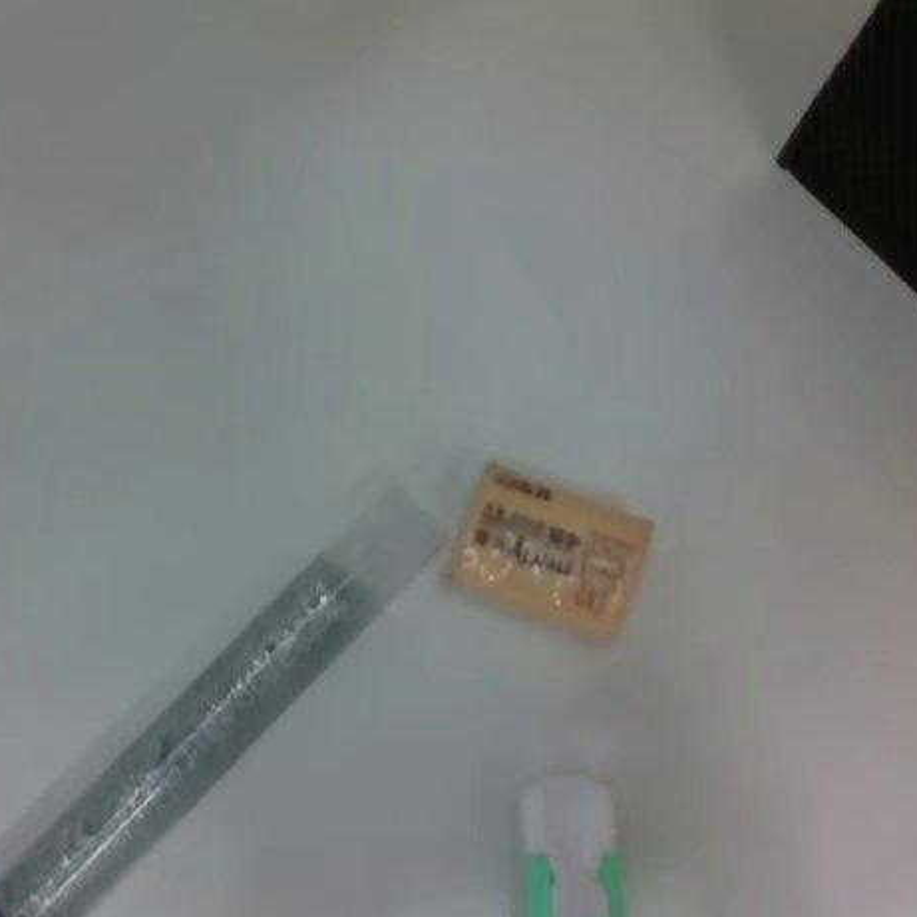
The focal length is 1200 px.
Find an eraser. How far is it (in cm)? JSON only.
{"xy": [548, 553], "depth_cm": 21.1}
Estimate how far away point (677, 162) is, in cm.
24.1
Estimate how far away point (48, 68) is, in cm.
24.9
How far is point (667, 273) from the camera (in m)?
0.235
